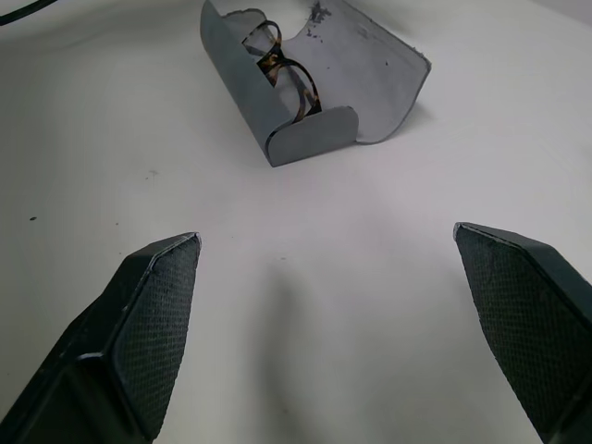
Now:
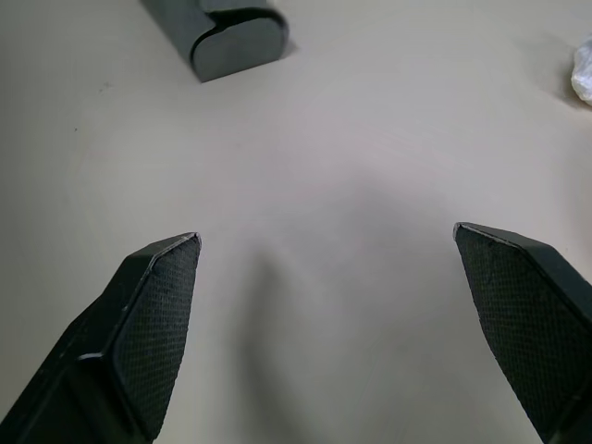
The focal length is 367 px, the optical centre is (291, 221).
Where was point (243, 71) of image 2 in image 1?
[314, 156]
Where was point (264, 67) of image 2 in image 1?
[335, 153]
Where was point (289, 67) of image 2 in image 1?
[362, 153]
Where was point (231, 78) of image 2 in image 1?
[302, 163]
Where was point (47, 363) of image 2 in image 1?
on the gripper
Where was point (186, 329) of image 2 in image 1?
on the gripper
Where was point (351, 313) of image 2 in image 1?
out of view
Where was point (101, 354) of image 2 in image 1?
on the gripper
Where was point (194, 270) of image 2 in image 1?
on the gripper
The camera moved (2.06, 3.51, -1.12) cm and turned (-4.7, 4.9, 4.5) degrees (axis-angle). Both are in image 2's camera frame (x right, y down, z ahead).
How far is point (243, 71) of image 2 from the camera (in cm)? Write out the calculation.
Match in image 1: (314, 156)
Lens distortion: small
Corrected for the turn = (314, 156) rotated by (4.7, -4.9, -4.5) degrees = (276, 124)
Shift in y = 124 - 71 = 53 px
Pixels from centre = 124 - 221 = -97 px
Depth = (focal length * move down - pixels from centre * move ahead) / shift = (367 * 3.51 - (-97) * (-1.12)) / 53 = (1288.17 - 108.64) / 53 = 1179.53 / 53 = 22.3 cm
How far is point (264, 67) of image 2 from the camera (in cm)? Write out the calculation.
Match in image 1: (335, 153)
Lens distortion: small
Corrected for the turn = (335, 153) rotated by (4.7, -4.9, -4.5) degrees = (297, 120)
Shift in y = 120 - 67 = 53 px
Pixels from centre = 120 - 221 = -101 px
Depth = (focal length * move down - pixels from centre * move ahead) / shift = (367 * 3.51 - (-101) * (-1.12)) / 53 = (1288.17 - 113.12) / 53 = 1175.05 / 53 = 22.2 cm
